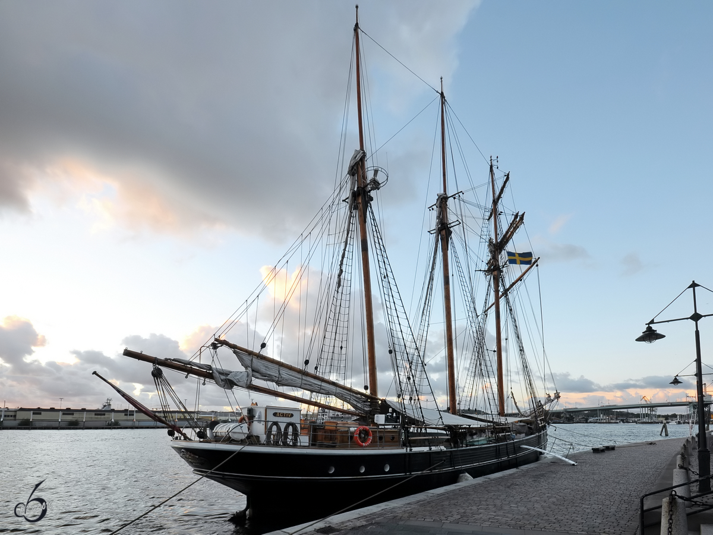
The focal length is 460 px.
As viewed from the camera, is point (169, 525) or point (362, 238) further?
point (362, 238)

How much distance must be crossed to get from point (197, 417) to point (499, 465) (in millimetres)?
17296

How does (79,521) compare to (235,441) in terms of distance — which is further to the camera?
(79,521)

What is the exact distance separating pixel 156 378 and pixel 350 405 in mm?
9000

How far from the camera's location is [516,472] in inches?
862

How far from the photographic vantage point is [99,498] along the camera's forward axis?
27.8 m

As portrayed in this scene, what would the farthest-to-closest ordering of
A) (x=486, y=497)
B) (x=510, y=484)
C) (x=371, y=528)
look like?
(x=510, y=484) → (x=486, y=497) → (x=371, y=528)

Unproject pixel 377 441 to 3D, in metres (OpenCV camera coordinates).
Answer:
(0.85, 7.02, 18.36)

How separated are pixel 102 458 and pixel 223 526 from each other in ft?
143

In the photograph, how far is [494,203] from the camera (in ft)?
166

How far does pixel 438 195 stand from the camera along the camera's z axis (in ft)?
119

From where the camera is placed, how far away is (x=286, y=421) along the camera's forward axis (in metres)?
18.0

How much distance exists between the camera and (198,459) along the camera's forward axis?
16.4 m

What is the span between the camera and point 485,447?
2477cm

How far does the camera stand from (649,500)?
1275 cm

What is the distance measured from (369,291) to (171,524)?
14468 millimetres

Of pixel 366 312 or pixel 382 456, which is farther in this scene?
pixel 366 312

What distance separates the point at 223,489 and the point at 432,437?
16.1 meters

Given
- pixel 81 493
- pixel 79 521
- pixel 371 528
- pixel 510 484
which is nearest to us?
pixel 371 528

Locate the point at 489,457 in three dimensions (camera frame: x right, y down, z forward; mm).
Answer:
(7410, 10546, 25328)

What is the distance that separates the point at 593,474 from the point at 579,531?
1283 cm

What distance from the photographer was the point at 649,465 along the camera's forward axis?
2531 centimetres

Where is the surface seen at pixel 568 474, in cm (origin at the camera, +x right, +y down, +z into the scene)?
(973, 948, 2088)
